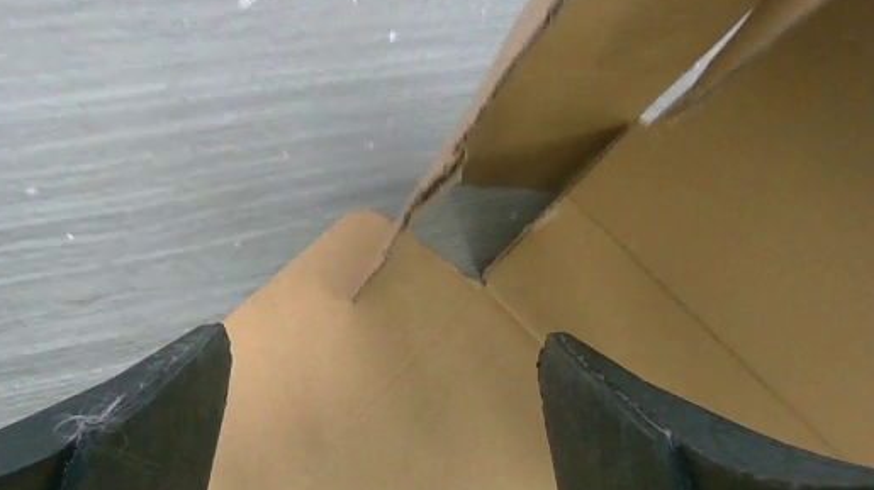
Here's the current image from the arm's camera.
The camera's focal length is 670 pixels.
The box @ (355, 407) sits 0.235 metres from the camera.
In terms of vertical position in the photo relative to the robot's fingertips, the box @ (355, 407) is further down.
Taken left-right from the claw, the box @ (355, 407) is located 0.009 metres to the left.
